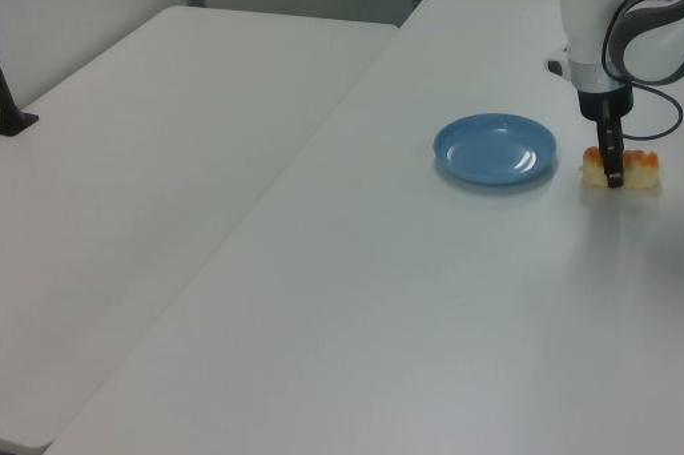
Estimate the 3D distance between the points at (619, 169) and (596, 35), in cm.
21.5
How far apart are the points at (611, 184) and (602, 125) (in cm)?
10.6
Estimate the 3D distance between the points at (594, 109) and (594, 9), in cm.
16.0
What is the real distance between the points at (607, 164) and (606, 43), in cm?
18.5
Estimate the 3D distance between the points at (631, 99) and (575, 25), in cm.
15.5
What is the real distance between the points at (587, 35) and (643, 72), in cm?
11.9
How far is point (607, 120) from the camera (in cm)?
114.6
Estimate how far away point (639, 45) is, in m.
0.952
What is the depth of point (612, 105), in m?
1.131
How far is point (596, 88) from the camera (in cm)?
110.9
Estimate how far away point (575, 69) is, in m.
1.113
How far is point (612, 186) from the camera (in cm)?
122.1
